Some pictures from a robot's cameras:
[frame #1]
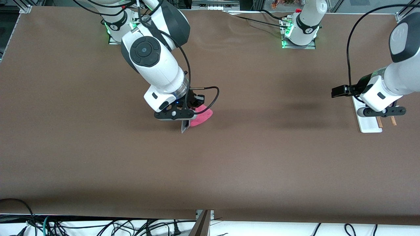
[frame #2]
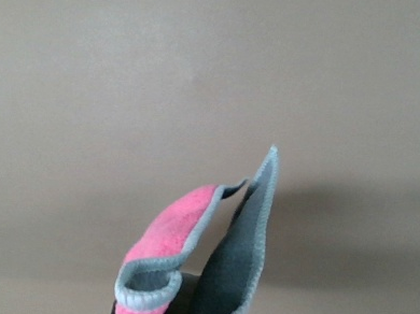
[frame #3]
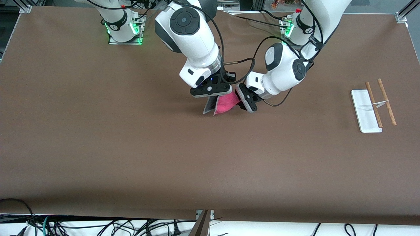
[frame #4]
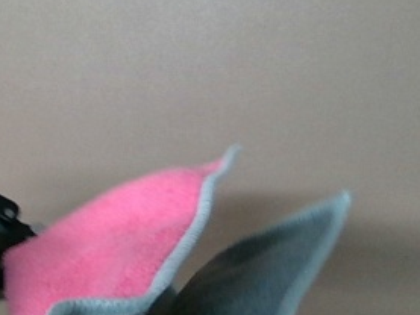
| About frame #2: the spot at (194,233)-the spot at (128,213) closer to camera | The spot at (194,233) |
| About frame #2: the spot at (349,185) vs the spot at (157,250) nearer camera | The spot at (157,250) |
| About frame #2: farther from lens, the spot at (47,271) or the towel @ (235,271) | The spot at (47,271) |
